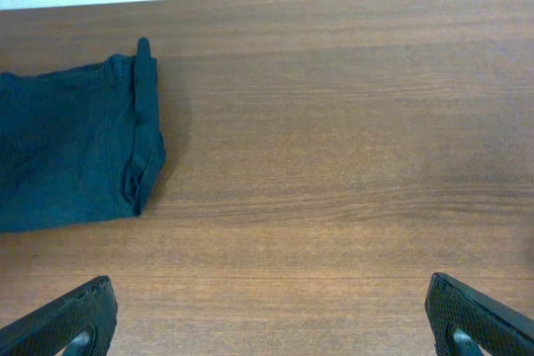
Q1. How far does the hand need to go straight ahead to be even with the black garment at (60, 151)? Use cm.
A1. 28.9 centimetres

Q2. How much do the fingers need to go left or right to get in line with the black garment at (60, 151)? Use cm.
A2. 25.9 centimetres to the left

